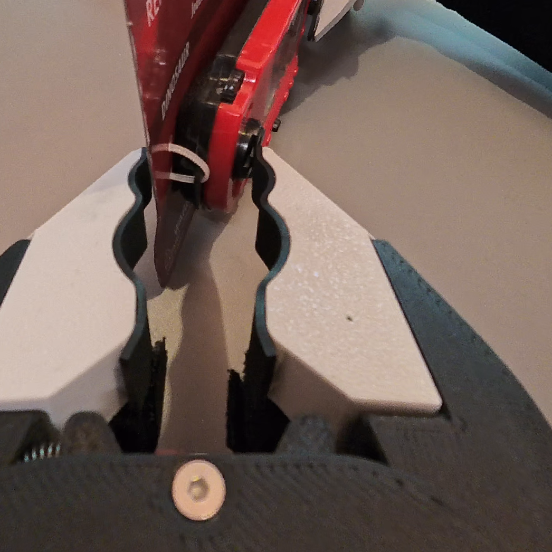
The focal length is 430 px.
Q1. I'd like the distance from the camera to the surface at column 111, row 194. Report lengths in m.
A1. 0.100 m.

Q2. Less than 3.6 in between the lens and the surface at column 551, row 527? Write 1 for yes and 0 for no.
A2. 1

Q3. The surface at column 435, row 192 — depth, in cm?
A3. 27.0 cm.

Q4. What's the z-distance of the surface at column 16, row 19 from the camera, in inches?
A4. 7.9 in.

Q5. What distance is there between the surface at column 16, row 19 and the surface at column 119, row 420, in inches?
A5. 8.7 in.

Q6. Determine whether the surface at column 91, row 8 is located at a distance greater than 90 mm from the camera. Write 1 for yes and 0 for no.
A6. 1

